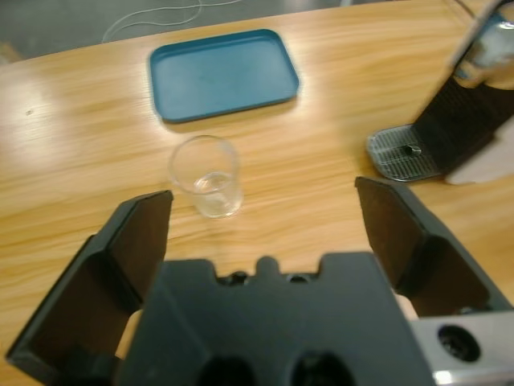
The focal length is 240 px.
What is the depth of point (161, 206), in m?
0.108
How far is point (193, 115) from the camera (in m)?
0.360
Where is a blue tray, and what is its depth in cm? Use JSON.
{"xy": [223, 74], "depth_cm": 40.5}
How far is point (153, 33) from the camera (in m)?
1.578
